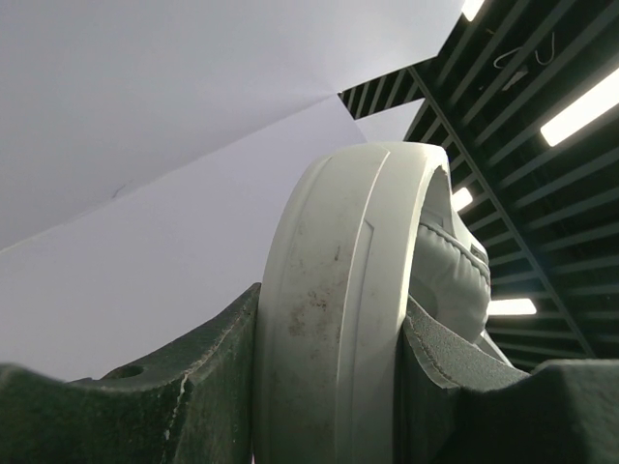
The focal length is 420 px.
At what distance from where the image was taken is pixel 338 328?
0.105 meters

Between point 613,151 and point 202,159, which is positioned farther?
point 613,151

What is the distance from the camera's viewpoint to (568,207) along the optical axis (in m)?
1.983

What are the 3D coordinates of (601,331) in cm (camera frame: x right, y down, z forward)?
(166.8, 56.7, 223.0)

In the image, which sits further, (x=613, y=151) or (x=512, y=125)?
(x=512, y=125)

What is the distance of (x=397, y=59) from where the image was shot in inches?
37.30

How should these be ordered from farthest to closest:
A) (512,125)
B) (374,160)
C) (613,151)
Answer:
(512,125) > (613,151) > (374,160)

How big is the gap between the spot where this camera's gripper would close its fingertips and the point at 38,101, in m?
0.609

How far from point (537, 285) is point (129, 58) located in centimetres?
255.6

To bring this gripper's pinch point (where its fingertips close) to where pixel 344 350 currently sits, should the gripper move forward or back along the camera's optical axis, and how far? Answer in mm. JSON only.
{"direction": "back", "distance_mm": 46}

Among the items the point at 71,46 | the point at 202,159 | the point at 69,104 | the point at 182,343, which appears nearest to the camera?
the point at 182,343

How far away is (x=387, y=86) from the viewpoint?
2877 millimetres

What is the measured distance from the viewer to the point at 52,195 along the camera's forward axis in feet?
2.677

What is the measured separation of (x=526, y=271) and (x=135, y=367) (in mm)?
2796

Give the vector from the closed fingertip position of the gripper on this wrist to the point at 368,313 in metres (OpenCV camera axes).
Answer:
(0.009, 0.000, -0.044)

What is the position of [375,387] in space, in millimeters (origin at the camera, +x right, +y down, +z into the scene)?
(16, 38, 101)

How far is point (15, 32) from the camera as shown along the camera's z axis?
1.604ft

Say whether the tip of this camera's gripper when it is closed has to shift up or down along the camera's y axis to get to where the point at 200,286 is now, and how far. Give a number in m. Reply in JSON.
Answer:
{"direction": "down", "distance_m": 0.094}

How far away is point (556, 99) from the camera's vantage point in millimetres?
1737

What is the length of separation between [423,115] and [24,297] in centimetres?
234.6

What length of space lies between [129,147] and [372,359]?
2.571 ft

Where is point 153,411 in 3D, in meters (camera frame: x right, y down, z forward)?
(-0.021, 0.024, 0.058)

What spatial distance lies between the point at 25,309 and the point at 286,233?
3.168ft

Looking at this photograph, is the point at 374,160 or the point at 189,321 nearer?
the point at 374,160

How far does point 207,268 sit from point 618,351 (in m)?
2.333

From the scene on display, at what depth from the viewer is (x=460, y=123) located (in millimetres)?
2419

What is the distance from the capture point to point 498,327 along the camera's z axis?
3057 millimetres
